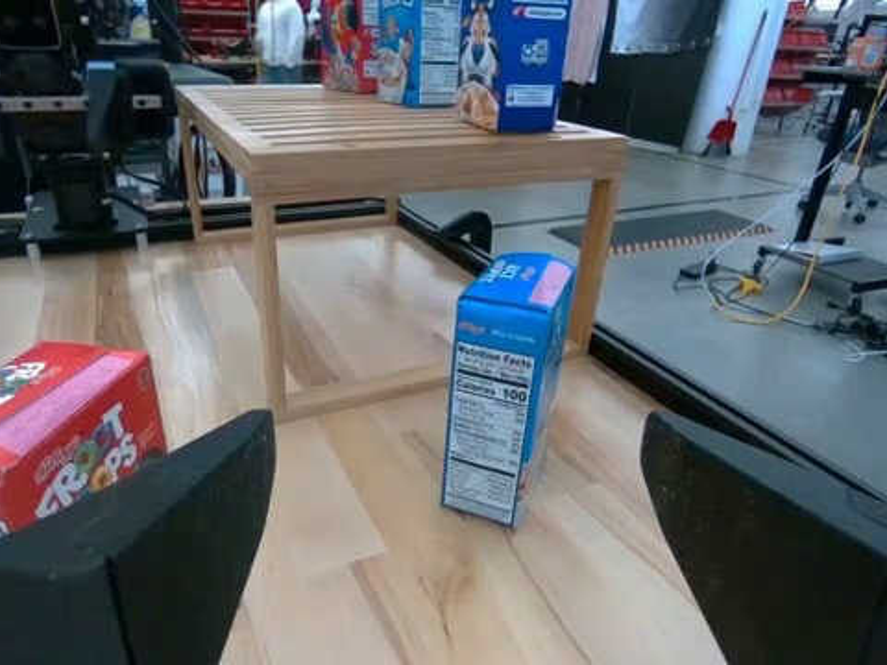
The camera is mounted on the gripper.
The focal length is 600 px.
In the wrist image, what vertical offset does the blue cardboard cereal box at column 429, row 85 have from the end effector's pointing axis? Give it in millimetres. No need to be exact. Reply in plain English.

78 millimeters up.

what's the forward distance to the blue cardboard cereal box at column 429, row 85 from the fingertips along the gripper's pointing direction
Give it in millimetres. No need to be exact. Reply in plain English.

Looks like 442 millimeters.

